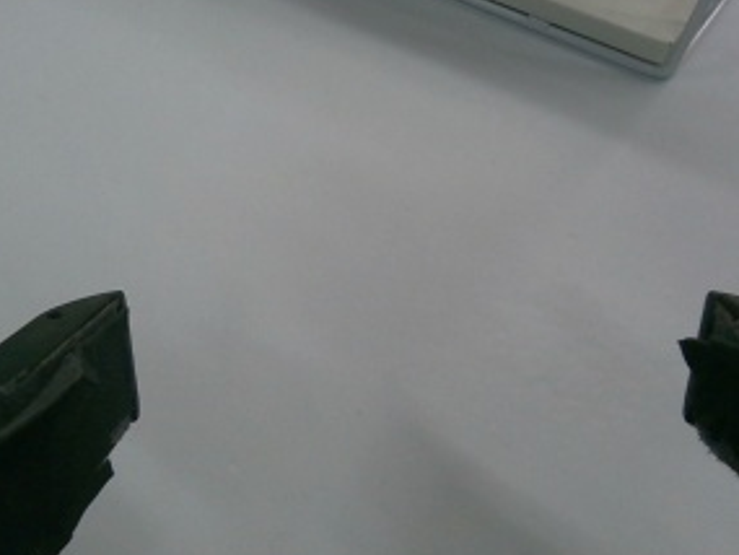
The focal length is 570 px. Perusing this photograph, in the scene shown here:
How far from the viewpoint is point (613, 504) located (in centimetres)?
14.3

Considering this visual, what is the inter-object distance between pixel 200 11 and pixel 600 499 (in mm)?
258

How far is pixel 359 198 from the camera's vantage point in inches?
7.83

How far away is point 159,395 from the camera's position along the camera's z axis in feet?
0.520

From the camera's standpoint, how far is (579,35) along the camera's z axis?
0.239m

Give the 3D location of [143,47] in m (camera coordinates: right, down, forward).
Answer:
(-0.100, -0.102, 0.248)

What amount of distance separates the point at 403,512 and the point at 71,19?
26.2 centimetres

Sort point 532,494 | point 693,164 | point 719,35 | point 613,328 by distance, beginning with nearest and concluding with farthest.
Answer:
point 532,494 < point 613,328 < point 693,164 < point 719,35

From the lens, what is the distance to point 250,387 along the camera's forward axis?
6.29 inches

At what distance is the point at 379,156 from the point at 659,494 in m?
0.139

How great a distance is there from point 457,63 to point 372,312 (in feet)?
0.419

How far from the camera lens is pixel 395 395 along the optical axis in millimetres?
159

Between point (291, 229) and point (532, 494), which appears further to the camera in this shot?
point (291, 229)

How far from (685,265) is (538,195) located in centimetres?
5.2

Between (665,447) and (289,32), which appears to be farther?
(289,32)

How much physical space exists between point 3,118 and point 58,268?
86 mm

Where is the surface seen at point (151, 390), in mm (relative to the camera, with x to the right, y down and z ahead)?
(-62, 32, 160)

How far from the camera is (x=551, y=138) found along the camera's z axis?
216mm

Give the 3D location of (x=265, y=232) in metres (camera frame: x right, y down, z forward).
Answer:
(-0.035, -0.015, 0.191)

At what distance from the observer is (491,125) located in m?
0.219

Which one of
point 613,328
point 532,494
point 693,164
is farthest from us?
point 693,164

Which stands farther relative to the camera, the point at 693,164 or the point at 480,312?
the point at 693,164

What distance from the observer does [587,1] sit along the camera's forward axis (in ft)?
0.784
